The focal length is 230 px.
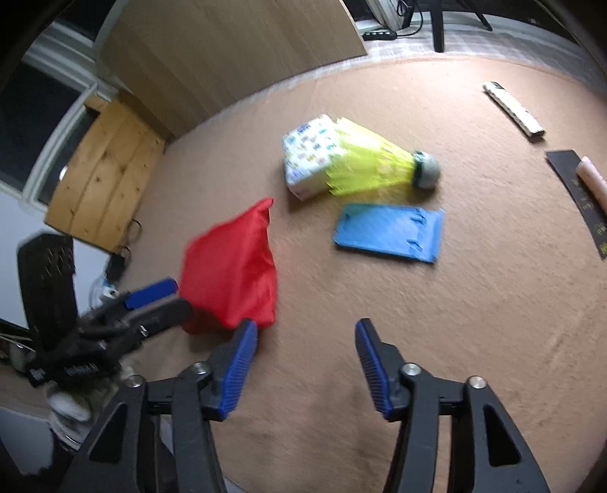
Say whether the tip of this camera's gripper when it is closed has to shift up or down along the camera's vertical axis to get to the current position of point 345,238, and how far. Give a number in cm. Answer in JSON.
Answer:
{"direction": "up", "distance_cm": 5.5}

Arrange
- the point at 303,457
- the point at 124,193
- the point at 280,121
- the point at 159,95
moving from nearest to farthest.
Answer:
the point at 303,457 → the point at 280,121 → the point at 159,95 → the point at 124,193

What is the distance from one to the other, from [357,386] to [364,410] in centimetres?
1.8

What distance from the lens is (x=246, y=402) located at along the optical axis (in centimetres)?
18.0

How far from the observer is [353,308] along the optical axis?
159 millimetres

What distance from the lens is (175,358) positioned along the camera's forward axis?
0.250 meters

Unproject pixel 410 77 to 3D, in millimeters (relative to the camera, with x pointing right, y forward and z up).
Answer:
(124, 188, 216)

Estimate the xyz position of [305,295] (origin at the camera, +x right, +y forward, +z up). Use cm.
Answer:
(0.1, 18.1, -2.6)

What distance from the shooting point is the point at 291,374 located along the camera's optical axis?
6.57 inches

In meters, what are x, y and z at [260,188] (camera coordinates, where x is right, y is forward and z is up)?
(-0.049, 0.250, 0.083)

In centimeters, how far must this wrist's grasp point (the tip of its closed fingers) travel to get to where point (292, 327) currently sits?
5.3

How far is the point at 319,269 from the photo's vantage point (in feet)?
0.596

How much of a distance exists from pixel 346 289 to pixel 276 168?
161 mm

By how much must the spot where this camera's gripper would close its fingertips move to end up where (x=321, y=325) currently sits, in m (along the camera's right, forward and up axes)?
(0.012, 0.038, -0.009)

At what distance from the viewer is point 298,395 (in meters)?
0.159

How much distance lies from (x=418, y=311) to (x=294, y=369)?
0.100m

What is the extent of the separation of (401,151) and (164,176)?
0.555 m

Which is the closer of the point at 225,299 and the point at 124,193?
the point at 225,299

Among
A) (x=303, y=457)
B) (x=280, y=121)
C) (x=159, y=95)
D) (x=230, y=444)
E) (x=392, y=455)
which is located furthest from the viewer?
(x=159, y=95)

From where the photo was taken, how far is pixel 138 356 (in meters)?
0.317

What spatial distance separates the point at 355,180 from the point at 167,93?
0.560 m

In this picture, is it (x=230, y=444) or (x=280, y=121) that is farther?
(x=280, y=121)

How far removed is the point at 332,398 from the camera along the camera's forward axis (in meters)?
0.145

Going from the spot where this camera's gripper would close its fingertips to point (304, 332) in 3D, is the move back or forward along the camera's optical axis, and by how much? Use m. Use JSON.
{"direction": "forward", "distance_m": 0.043}

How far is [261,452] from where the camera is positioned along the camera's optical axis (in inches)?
6.10

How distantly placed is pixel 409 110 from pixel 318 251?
16.8 centimetres

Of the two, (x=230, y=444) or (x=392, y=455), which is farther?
(x=230, y=444)
